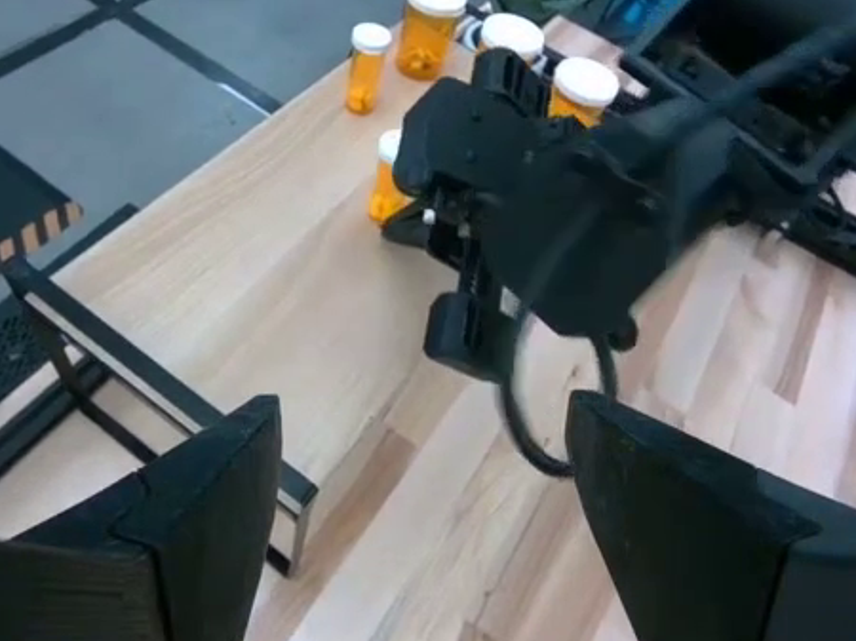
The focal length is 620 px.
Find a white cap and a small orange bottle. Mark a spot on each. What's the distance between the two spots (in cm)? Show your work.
White cap: pixel (434, 4), depth ~ 45.0 cm
Small orange bottle: pixel (371, 35), depth ~ 42.2 cm
Difference in the image plane ~ 5.8 cm
Depth difference = 45.0 - 42.2 = 2.8 cm
Straight-line distance = sqrt(difference in the image plane**2 + depth difference**2) = sqrt(5.8**2 + 2.8**2) = 6.4 cm
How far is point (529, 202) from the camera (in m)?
0.21
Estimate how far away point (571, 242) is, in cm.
20.4
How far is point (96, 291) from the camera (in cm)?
34.9
